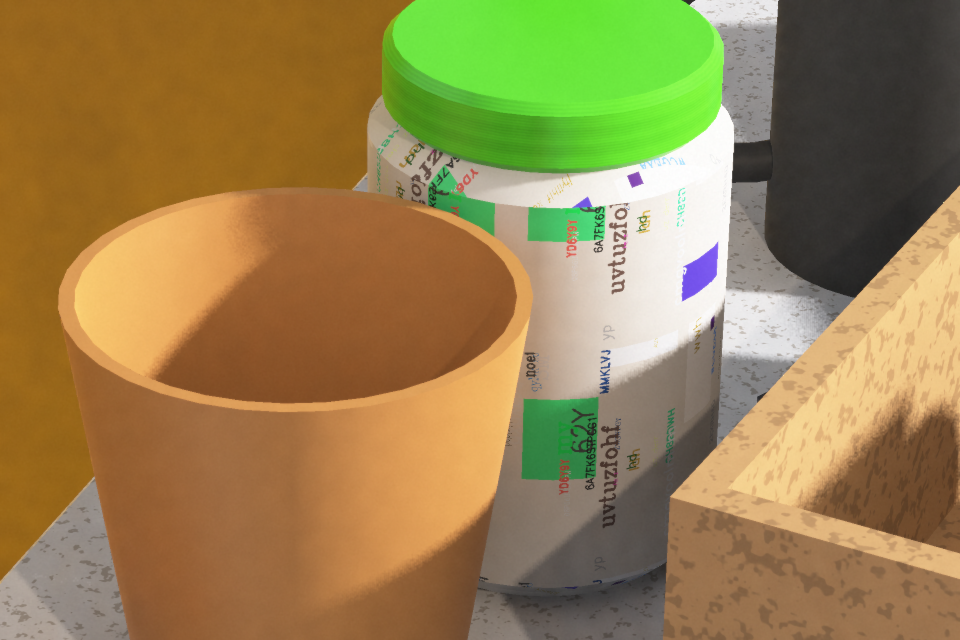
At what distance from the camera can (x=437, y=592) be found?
2.136 ft

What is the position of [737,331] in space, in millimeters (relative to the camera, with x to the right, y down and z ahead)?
(61, 3, 826)

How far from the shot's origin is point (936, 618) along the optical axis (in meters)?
0.600

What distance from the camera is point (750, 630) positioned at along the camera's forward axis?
62.0 cm

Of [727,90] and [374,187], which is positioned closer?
[374,187]

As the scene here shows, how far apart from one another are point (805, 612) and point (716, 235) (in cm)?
11.2

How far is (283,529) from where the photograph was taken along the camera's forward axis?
2.055 ft

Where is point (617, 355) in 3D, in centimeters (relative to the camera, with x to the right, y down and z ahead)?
(2.7, 0.7, 69.3)

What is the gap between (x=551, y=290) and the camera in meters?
0.683

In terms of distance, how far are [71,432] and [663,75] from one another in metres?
0.914

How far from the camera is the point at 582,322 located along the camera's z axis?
0.687 meters

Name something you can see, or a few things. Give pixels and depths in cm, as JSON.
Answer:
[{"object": "jar", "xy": [598, 243], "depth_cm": 67.9}]

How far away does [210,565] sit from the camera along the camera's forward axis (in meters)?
0.635

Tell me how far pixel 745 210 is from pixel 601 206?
0.210 m

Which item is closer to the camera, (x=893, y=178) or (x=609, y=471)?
(x=609, y=471)

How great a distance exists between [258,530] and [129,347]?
2.51 inches

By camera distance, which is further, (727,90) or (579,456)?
(727,90)

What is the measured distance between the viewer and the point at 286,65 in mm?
1733
